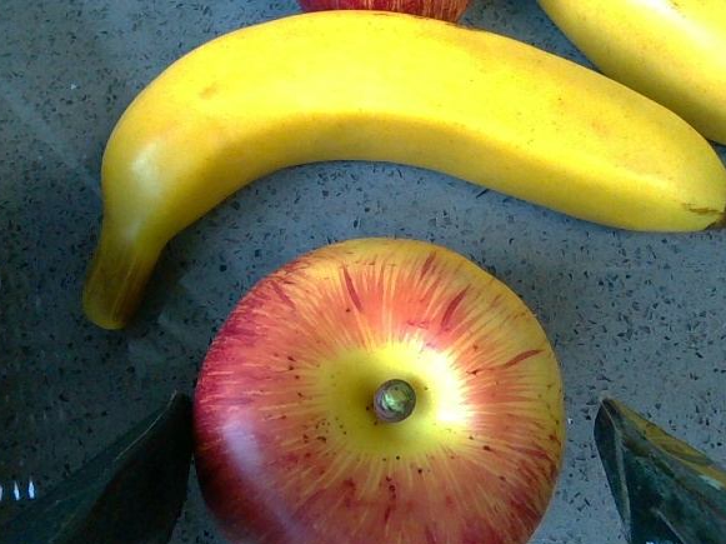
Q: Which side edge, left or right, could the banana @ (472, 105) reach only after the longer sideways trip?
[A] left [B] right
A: A
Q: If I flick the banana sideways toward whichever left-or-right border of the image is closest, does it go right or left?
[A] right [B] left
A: A
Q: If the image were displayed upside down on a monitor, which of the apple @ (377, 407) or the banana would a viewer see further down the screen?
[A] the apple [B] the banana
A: B
